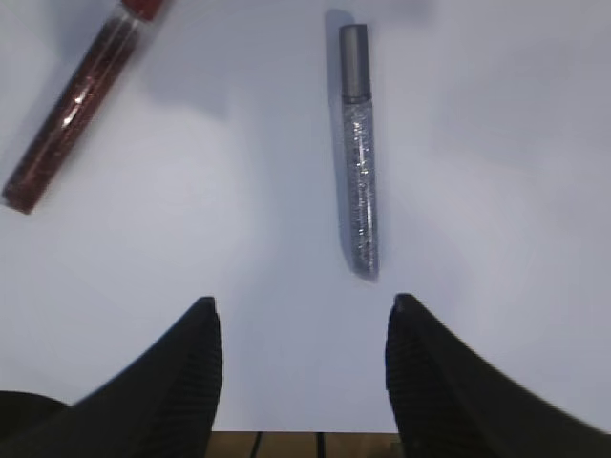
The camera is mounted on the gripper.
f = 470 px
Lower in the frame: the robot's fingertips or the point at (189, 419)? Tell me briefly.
In the frame, the point at (189, 419) appears lower than the robot's fingertips.

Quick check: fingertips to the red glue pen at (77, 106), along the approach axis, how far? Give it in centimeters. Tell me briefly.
Around 9.5 centimeters to go.

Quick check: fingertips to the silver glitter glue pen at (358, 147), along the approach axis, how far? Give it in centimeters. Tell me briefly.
Around 11.5 centimeters to go.

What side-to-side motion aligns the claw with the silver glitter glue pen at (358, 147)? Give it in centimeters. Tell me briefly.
For the silver glitter glue pen at (358, 147): 2.9 centimeters right.

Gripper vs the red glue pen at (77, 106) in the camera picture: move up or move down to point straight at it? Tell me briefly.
In the picture, up.

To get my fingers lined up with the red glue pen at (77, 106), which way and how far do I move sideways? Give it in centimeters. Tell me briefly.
Roughly 9.0 centimeters left for the red glue pen at (77, 106).

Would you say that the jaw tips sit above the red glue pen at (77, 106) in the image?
No.

